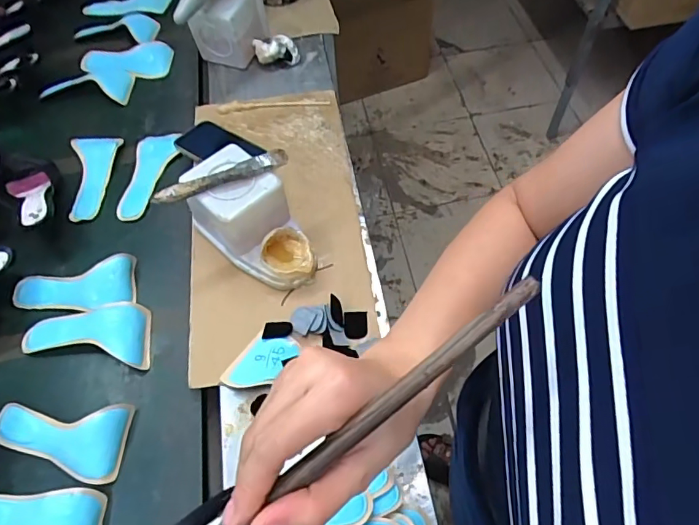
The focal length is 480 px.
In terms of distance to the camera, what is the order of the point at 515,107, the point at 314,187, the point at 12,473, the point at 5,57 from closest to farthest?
the point at 12,473 < the point at 314,187 < the point at 5,57 < the point at 515,107

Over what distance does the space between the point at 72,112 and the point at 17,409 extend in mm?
596

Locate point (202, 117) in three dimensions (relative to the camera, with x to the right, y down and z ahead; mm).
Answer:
(-263, -260, 853)

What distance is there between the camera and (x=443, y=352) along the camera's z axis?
219 mm

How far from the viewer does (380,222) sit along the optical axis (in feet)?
5.376

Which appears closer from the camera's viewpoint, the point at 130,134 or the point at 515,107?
the point at 130,134

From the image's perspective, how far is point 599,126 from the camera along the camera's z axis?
322mm

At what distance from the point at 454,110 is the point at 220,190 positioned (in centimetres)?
144.3

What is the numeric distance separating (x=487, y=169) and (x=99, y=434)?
1501 mm

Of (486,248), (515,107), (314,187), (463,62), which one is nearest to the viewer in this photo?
(486,248)

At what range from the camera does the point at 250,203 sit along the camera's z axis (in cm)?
61.8

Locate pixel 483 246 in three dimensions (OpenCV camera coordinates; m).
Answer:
(0.101, -0.012, 0.362)

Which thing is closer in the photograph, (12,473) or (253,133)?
(12,473)

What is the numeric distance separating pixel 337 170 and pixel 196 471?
1.576ft

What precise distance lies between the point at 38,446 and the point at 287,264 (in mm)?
379

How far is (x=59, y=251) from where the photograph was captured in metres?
0.743

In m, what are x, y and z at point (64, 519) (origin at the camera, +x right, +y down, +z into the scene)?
(-0.315, 0.284, 0.528)

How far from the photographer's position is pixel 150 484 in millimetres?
578

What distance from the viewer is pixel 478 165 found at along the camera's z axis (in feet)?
5.699

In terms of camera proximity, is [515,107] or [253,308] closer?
[253,308]

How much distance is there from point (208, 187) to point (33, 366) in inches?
13.66

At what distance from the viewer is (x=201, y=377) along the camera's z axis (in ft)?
1.968

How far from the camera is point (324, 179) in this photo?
773mm
